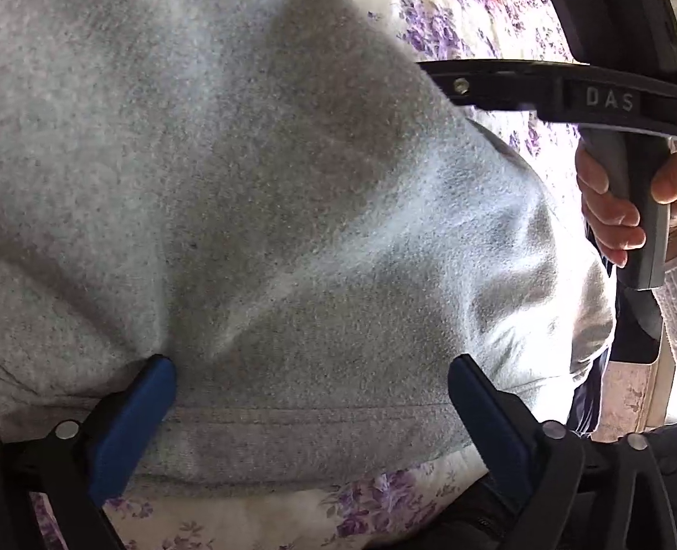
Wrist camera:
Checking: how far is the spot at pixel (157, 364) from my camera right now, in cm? 8.9 cm.
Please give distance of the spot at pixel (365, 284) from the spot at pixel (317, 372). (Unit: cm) 4.1 cm.
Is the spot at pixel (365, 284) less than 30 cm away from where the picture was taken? Yes.
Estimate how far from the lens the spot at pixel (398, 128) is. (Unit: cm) 11.2 cm.
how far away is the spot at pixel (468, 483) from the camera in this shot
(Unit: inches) 9.1 in.
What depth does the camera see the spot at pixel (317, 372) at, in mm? 133 mm.
